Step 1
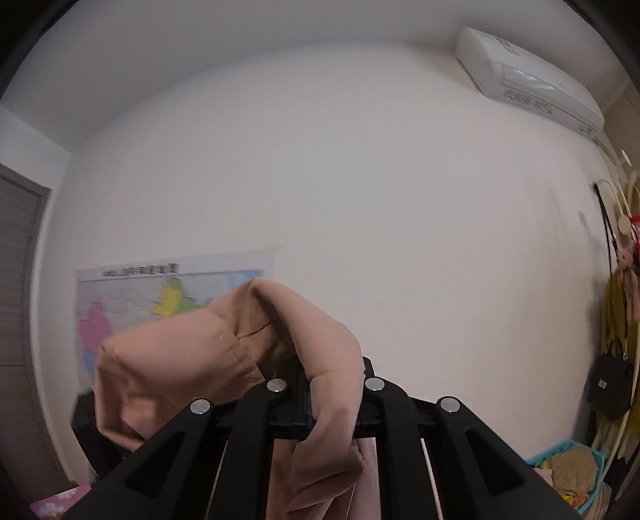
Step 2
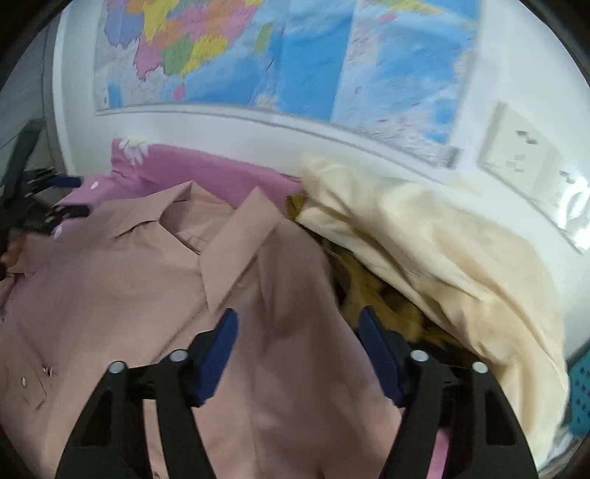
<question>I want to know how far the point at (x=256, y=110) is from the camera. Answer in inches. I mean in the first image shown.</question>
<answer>26.4 inches, roughly.</answer>
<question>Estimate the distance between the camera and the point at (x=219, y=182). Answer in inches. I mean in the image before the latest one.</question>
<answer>Roughly 24.4 inches.</answer>
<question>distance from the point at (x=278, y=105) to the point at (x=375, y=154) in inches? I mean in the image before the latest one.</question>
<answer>It's about 14.7 inches.</answer>
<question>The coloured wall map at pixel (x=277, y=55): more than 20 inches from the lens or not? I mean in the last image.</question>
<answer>No</answer>
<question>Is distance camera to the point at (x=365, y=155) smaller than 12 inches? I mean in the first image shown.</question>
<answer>No</answer>
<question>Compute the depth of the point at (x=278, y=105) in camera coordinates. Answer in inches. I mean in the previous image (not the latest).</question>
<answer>Somewhere near 26.2 inches.</answer>
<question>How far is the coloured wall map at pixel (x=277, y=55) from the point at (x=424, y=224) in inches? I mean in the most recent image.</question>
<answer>I get 10.6 inches.</answer>
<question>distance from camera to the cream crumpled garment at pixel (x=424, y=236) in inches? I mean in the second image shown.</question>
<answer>Roughly 5.1 inches from the viewpoint.</answer>
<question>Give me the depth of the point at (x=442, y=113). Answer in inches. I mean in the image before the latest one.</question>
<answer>It's about 23.9 inches away.</answer>
